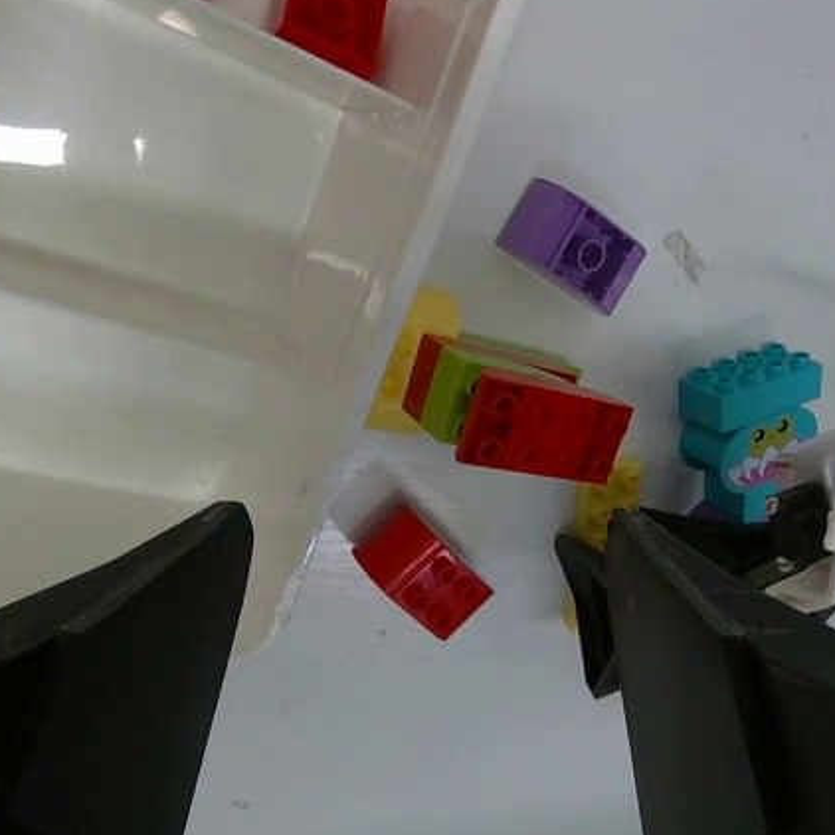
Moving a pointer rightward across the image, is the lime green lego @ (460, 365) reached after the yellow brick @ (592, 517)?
no
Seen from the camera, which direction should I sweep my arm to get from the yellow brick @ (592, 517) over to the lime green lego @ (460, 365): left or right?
left
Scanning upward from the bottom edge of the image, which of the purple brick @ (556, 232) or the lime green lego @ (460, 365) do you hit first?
the lime green lego
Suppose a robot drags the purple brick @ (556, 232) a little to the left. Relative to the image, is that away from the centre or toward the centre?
toward the centre
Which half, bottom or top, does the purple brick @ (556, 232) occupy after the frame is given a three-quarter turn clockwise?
top
